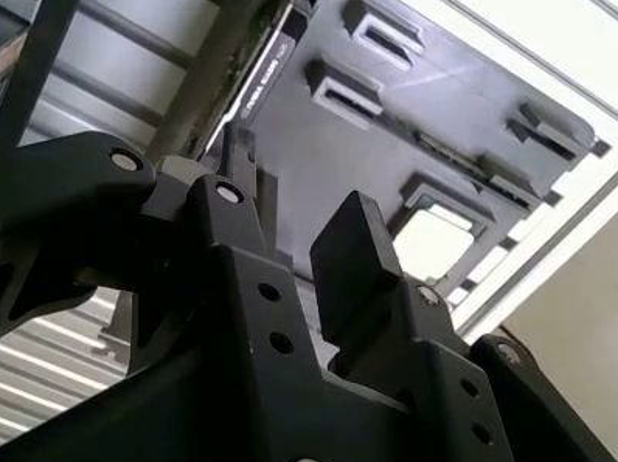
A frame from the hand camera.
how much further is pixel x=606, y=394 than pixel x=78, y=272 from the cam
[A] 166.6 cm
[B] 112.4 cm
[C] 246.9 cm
[A] 166.6 cm
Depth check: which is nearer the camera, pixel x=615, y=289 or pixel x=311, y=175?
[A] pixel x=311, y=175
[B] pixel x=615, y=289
[A] pixel x=311, y=175
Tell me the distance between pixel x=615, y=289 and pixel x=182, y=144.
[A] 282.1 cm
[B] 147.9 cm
[B] 147.9 cm
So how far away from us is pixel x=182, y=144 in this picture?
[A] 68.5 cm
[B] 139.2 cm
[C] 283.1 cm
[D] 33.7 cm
[D] 33.7 cm
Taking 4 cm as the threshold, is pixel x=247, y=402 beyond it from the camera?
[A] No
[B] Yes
[B] Yes
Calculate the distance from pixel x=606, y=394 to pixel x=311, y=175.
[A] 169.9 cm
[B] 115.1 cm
[A] 169.9 cm
